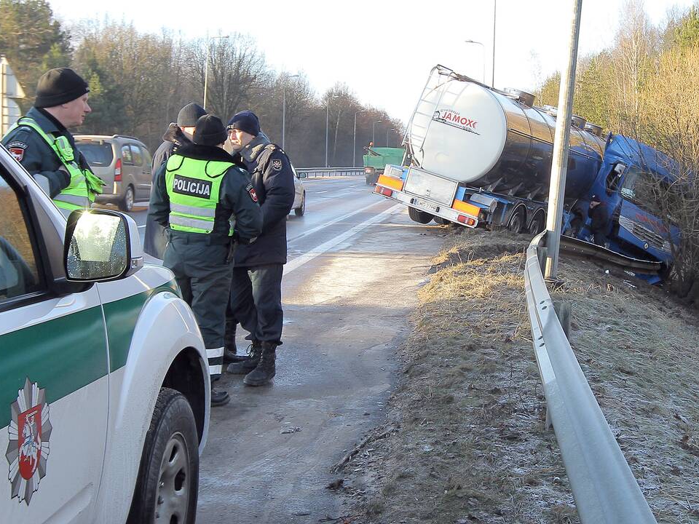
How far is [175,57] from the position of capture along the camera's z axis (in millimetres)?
56643

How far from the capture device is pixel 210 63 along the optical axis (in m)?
63.2

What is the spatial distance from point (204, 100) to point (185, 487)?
154 ft

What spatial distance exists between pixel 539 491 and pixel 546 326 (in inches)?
32.4

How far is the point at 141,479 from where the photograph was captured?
2.57 m

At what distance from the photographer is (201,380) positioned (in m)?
3.40

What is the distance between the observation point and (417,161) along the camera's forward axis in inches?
686

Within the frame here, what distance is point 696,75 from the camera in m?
12.9

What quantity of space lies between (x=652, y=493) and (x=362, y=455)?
1618 millimetres

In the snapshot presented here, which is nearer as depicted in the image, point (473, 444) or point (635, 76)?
point (473, 444)

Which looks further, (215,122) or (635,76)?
(635,76)

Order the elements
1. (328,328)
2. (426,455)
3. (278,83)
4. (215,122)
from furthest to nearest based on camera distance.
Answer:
(278,83) → (328,328) → (215,122) → (426,455)

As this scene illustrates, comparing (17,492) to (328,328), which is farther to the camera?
(328,328)

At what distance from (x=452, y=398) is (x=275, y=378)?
1.61 meters

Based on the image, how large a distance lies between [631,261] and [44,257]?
14611 mm

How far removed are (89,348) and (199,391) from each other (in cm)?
119

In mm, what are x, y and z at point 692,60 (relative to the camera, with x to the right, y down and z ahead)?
(6261, -3685, 13862)

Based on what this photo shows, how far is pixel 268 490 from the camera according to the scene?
160 inches

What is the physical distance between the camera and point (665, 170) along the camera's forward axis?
42.3ft

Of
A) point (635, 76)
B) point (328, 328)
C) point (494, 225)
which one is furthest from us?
point (635, 76)

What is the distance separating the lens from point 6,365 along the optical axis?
1804mm

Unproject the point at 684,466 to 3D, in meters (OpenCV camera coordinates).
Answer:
(1.84, 1.12, 4.17)

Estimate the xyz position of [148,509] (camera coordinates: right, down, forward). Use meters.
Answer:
(-0.67, 0.83, 2.57)
